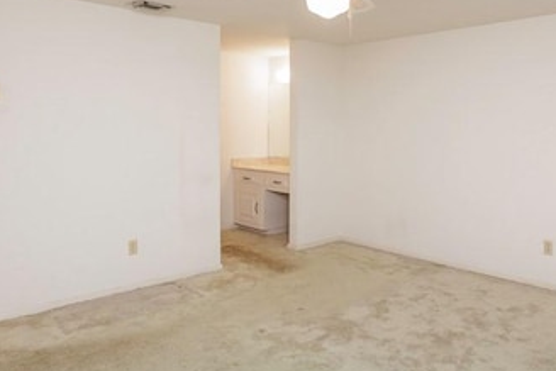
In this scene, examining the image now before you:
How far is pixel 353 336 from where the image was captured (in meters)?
3.33

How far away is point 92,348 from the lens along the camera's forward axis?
11.0ft

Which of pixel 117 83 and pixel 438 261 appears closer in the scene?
pixel 117 83

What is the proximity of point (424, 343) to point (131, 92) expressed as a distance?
117 inches

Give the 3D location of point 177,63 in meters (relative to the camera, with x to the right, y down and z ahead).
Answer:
(-0.87, -1.09, 4.46)

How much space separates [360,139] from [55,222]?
316 cm

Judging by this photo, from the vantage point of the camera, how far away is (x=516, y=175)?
166 inches

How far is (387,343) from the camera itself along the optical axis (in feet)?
10.5

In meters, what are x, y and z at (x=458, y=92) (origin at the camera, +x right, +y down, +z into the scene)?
(1.75, -0.90, 4.58)

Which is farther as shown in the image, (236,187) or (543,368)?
(236,187)

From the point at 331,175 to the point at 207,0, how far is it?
104 inches

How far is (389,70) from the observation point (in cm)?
520

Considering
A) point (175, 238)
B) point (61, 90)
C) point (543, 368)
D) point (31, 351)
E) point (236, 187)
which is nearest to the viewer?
point (543, 368)

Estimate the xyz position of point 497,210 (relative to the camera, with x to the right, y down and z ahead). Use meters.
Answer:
(2.01, 0.23, 4.40)

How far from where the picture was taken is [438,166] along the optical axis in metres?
4.86

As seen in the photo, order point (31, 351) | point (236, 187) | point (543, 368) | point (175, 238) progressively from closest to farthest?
point (543, 368) → point (31, 351) → point (175, 238) → point (236, 187)

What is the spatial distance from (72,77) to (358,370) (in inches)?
117

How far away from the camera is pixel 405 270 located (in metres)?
4.72

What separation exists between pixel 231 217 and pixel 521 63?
3.97 m

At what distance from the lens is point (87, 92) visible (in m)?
4.06

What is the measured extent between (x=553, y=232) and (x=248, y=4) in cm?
312

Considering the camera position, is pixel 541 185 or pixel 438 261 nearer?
pixel 541 185

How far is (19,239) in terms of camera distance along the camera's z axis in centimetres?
389
